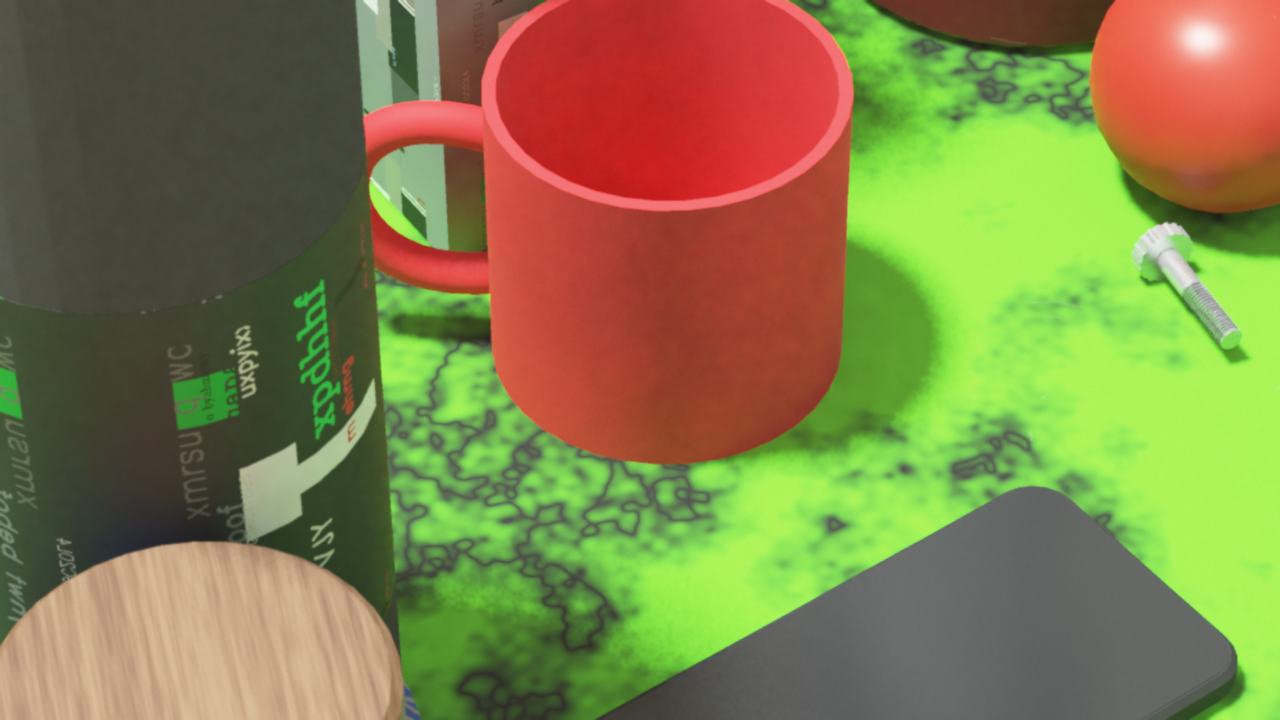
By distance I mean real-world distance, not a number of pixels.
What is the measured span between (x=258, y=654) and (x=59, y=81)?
0.114 metres

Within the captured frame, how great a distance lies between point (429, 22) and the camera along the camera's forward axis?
0.879 metres

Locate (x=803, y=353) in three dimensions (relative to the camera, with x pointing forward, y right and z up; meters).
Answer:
(0.874, 0.037, 0.001)

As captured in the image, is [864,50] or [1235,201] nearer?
[1235,201]

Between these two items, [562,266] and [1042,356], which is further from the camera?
[1042,356]

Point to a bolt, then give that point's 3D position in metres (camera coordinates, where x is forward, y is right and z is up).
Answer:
(1171, 264), at (0.912, 0.125, 0.022)

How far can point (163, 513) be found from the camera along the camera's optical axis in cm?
72.3

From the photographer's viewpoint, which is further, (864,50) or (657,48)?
(864,50)

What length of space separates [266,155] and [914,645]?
0.217 meters

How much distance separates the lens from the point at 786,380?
0.874 m

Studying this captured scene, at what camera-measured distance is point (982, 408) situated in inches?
35.10

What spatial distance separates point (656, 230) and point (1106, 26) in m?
0.151

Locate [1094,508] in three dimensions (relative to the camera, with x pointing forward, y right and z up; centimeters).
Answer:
(86.8, 10.2, -3.3)

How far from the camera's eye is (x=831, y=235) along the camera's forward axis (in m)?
0.861

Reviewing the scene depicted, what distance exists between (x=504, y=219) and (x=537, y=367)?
0.125ft

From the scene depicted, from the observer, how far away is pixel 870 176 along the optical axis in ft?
3.118

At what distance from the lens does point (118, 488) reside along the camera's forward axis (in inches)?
28.28

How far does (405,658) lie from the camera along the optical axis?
2.744ft
